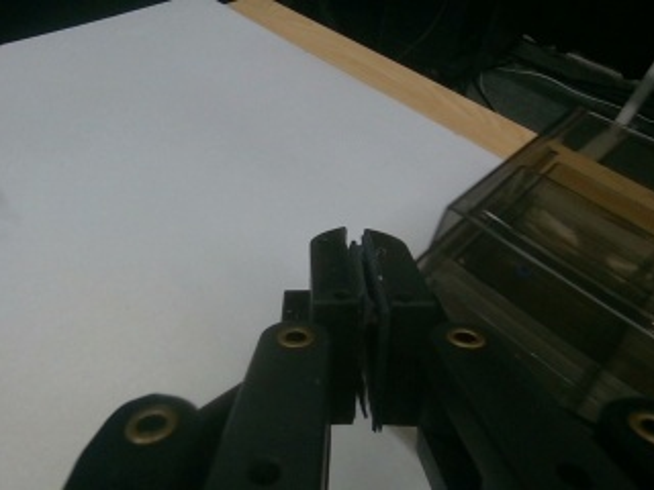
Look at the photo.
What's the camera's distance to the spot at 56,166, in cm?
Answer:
approx. 33.2 centimetres
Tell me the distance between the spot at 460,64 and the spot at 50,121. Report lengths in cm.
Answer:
approx. 146.9 centimetres
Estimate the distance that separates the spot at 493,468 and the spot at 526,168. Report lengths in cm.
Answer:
approx. 20.7 centimetres
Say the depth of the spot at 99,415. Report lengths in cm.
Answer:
approx. 21.8 centimetres
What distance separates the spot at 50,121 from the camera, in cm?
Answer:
approx. 36.7 centimetres
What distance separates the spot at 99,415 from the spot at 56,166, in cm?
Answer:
approx. 20.8 centimetres
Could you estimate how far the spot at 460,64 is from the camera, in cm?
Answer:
approx. 154.9 centimetres
